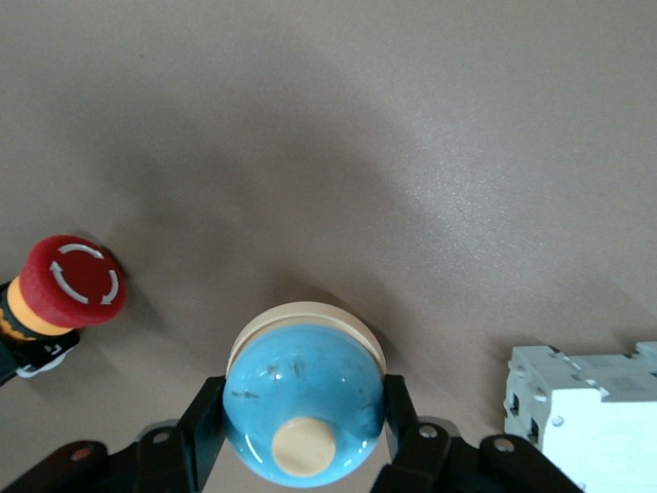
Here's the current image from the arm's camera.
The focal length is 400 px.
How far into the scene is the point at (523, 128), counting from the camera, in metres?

0.152m

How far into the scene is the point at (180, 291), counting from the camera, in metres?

0.171m

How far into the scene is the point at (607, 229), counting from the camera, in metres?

0.159m

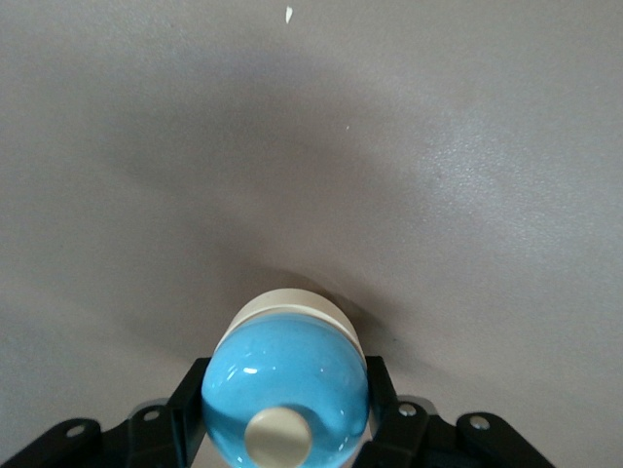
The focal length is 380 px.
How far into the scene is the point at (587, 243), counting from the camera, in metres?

0.147m

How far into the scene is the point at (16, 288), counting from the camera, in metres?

0.173m

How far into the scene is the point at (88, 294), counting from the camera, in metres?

0.171m

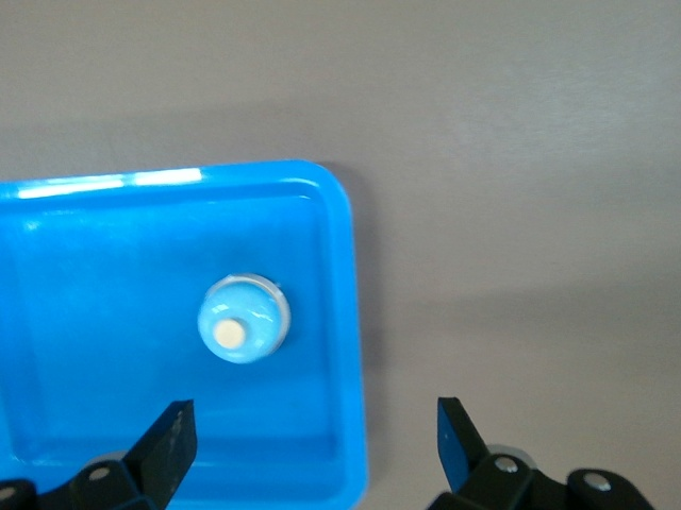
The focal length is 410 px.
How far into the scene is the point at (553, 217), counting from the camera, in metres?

0.284m

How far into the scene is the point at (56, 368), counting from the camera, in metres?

0.337m

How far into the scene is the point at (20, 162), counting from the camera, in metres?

0.312m

